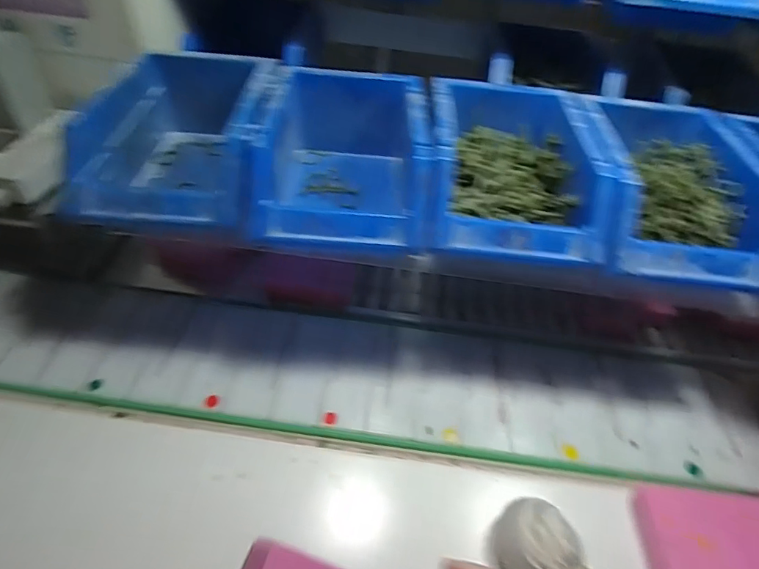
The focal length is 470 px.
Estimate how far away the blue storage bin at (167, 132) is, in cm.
37.4
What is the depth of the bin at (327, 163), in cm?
37.4
